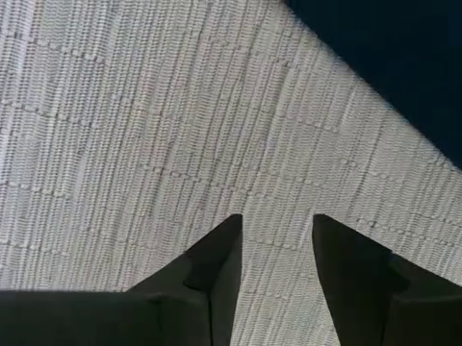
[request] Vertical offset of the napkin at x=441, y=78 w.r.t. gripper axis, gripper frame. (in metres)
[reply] Approximately 0.049 meters up.
